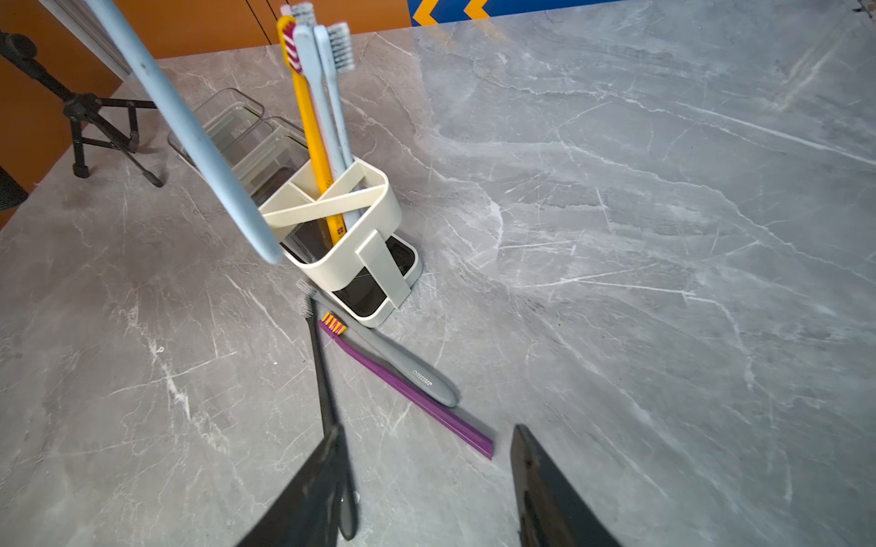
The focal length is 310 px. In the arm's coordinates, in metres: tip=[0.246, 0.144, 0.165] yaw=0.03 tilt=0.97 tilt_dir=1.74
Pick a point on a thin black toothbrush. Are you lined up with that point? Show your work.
Thin black toothbrush: at (320, 369)
Going straight down, the gripper lands at: (470, 442)
Error right in the image ≈ -0.129 m
Error up in the image ≈ 0.052 m
Image right, in the arm's axes = (cos(yaw), sin(yaw)) = (cos(0.03), sin(0.03)) = (1.000, 0.030)
Image up, in the arm's axes = (-sin(yaw), cos(yaw)) = (-0.030, 1.000)
Move = error right × image right + error up × image up = -0.129 × (1.000, 0.030) + 0.052 × (-0.030, 1.000) = (-0.131, 0.048) m
New position = tip + move = (0.246, 0.144) + (-0.131, 0.048) = (0.115, 0.192) m
Distance to move = √((-0.131)² + 0.048²) = 0.140 m
Lined up (within 0.02 m)? 0.140 ≥ 0.02, so no
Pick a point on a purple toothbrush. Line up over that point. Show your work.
Purple toothbrush: at (455, 424)
Going straight down, the gripper lands at: (470, 442)
Error right in the image ≈ -0.010 m
Error up in the image ≈ 0.011 m
Image right, in the arm's axes = (cos(yaw), sin(yaw)) = (cos(0.03), sin(0.03)) = (1.000, 0.030)
Image up, in the arm's axes = (-sin(yaw), cos(yaw)) = (-0.030, 1.000)
Move = error right × image right + error up × image up = -0.010 × (1.000, 0.030) + 0.011 × (-0.030, 1.000) = (-0.010, 0.011) m
New position = tip + move = (0.246, 0.144) + (-0.010, 0.011) = (0.236, 0.155) m
Distance to move = √((-0.010)² + 0.011²) = 0.015 m
Lined up already (within 0.02 m)? 0.015 < 0.02, so yes
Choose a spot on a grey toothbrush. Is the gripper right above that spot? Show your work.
Grey toothbrush: at (422, 379)
Going straight down, the gripper lands at: (470, 442)
Error right in the image ≈ -0.037 m
Error up in the image ≈ 0.043 m
Image right, in the arm's axes = (cos(yaw), sin(yaw)) = (cos(0.03), sin(0.03)) = (1.000, 0.030)
Image up, in the arm's axes = (-sin(yaw), cos(yaw)) = (-0.030, 1.000)
Move = error right × image right + error up × image up = -0.037 × (1.000, 0.030) + 0.043 × (-0.030, 1.000) = (-0.038, 0.042) m
New position = tip + move = (0.246, 0.144) + (-0.038, 0.042) = (0.208, 0.186) m
Distance to move = √((-0.038)² + 0.042²) = 0.057 m
Lined up (within 0.02 m)? 0.057 ≥ 0.02, so no
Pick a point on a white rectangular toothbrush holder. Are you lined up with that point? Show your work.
White rectangular toothbrush holder: at (341, 265)
Going straight down, the gripper lands at: (470, 442)
Error right in the image ≈ -0.070 m
Error up in the image ≈ 0.094 m
Image right, in the arm's axes = (cos(yaw), sin(yaw)) = (cos(0.03), sin(0.03)) = (1.000, 0.030)
Image up, in the arm's axes = (-sin(yaw), cos(yaw)) = (-0.030, 1.000)
Move = error right × image right + error up × image up = -0.070 × (1.000, 0.030) + 0.094 × (-0.030, 1.000) = (-0.073, 0.092) m
New position = tip + move = (0.246, 0.144) + (-0.073, 0.092) = (0.173, 0.236) m
Distance to move = √((-0.073)² + 0.092²) = 0.117 m
Lined up (within 0.02 m)? 0.117 ≥ 0.02, so no
